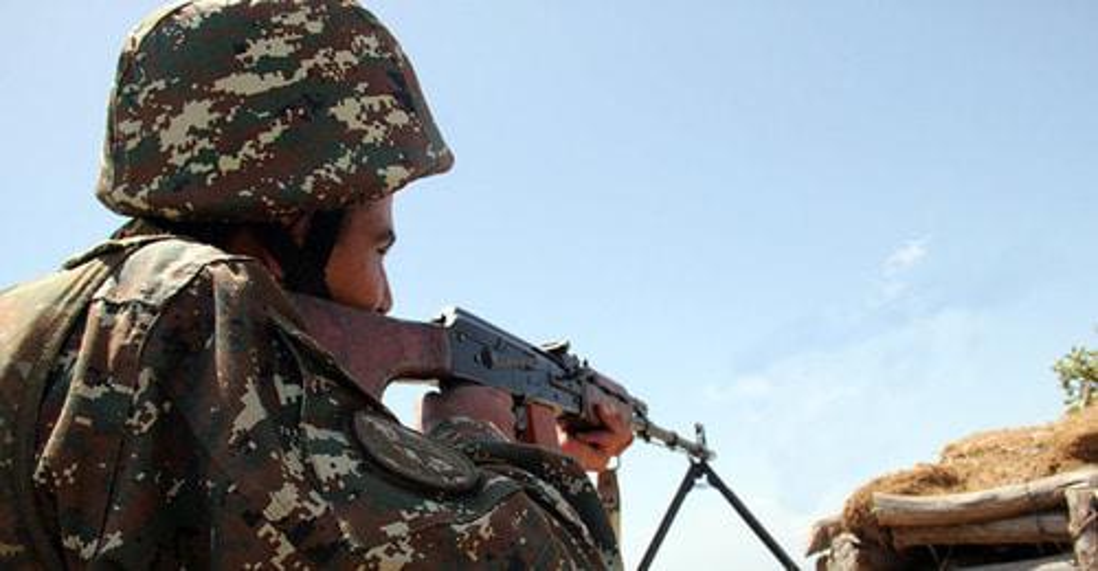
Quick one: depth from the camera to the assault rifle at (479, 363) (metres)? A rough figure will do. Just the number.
1.7
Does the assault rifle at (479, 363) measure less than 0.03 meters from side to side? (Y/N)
N
